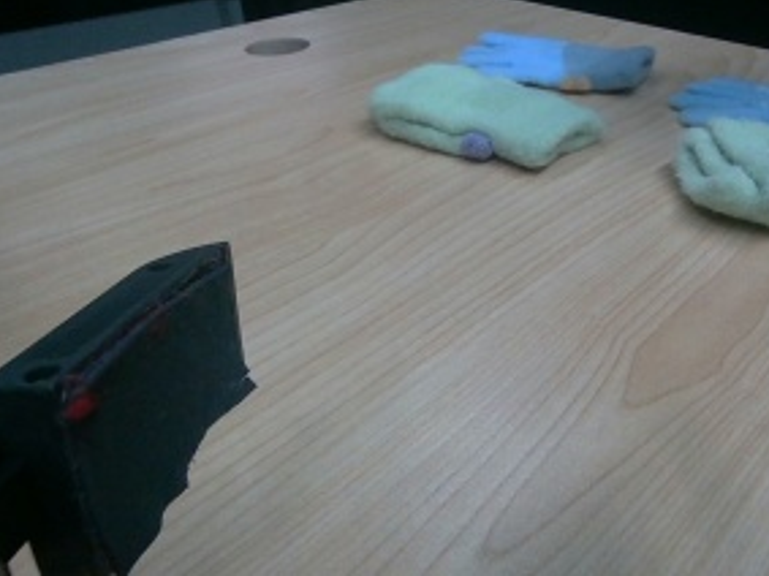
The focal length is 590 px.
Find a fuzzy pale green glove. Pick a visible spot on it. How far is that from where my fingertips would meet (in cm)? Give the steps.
Where the fingertips would meet: at (512, 289), depth ≈ 11.4 cm
Fuzzy pale green glove: at (468, 115), depth ≈ 29.3 cm
Forward = object depth - fingertip depth = 29.3 - 11.4 = 17.9 cm
Right of the fingertips ≈ -0.6 cm
Down from the fingertips ≈ -7.4 cm
Total distance = sqrt(forward^2 + right^2 + down^2) = sqrt(17.9^2 + (-0.6)^2 + (-7.4)^2) = 19.4 cm
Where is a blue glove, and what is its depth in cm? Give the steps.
Pixel: (547, 63)
Edges: (460, 54), (647, 73)
Span in the image = sqrt((647 - 460)^2 + (73 - 54)^2) = 188 px
Actual span ≈ 12.9 cm
Distance from the camera = focal length * actual span / span in the image = 590 * 12.9 / 188 = 40.5 cm
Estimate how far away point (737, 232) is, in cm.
23.8
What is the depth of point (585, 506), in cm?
14.0
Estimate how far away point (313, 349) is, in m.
0.185
